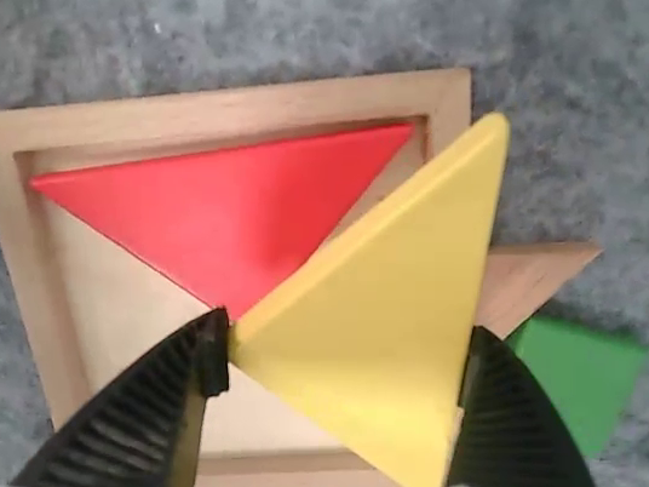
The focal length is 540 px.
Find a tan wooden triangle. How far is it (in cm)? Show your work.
Position in the image: (523, 275)
Edges: (502, 246), (548, 297)
Span in pixels = √((548 - 502)² + (297 - 246)²) = 69 px
Actual span ≈ 1.8 cm
Depth = focal length × actual span / span in pixels = 540 × 1.8 / 69 = 14.1 cm
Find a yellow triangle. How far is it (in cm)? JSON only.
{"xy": [359, 339], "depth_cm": 11.5}
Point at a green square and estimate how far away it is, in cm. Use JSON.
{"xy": [587, 368], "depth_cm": 14.7}
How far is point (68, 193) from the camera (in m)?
0.14
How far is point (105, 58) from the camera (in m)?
0.14
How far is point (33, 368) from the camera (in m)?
0.17
